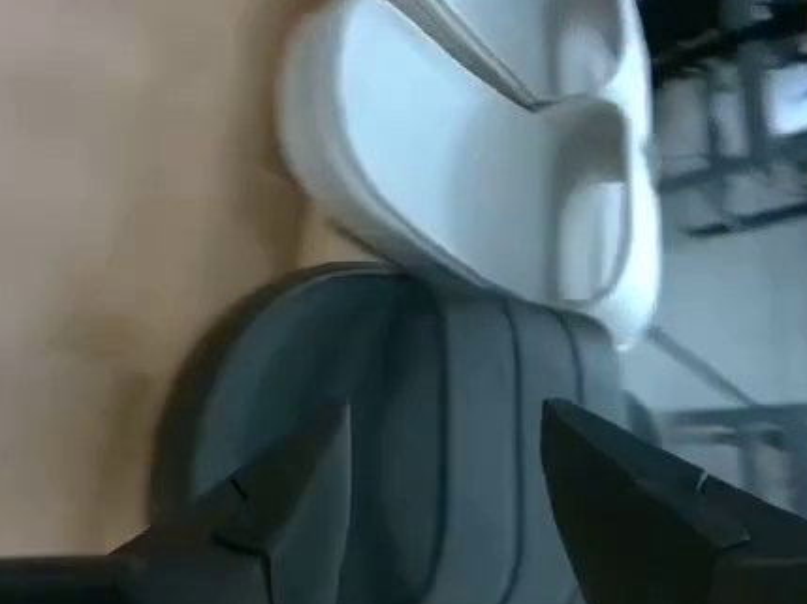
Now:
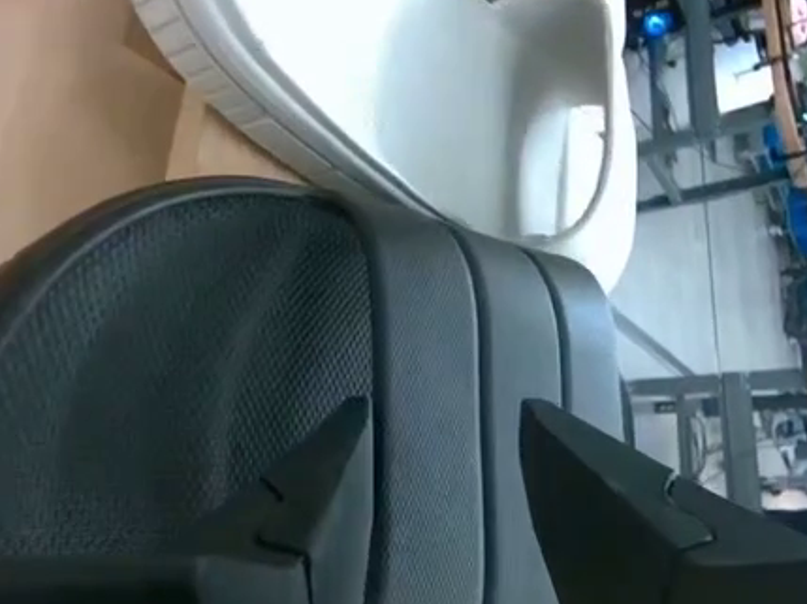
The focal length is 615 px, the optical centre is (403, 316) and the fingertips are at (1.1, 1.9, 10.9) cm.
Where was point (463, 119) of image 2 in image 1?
[513, 208]
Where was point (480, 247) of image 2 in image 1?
[518, 313]
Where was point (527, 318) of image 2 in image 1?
[552, 366]
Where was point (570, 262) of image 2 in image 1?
[590, 319]
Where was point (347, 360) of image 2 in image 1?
[421, 401]
